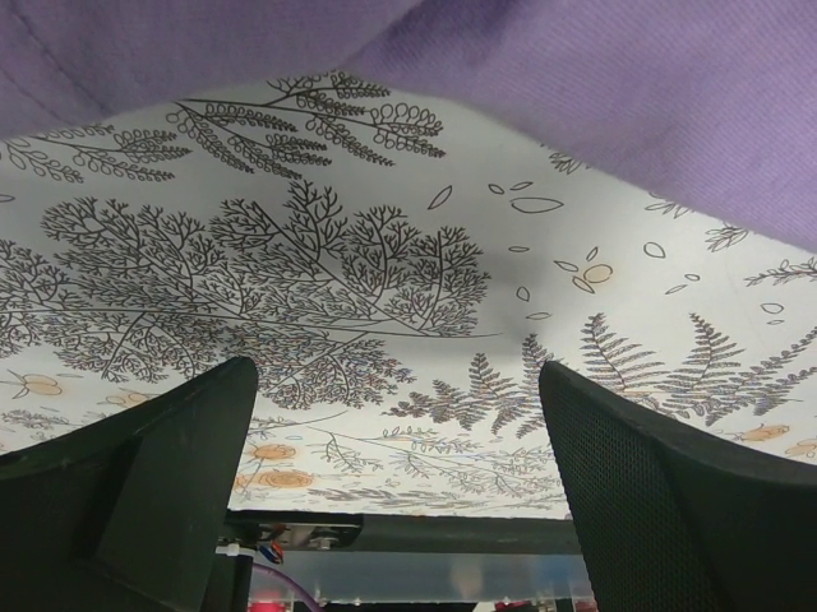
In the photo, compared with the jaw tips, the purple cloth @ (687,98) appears higher.
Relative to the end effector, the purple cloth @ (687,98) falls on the right.
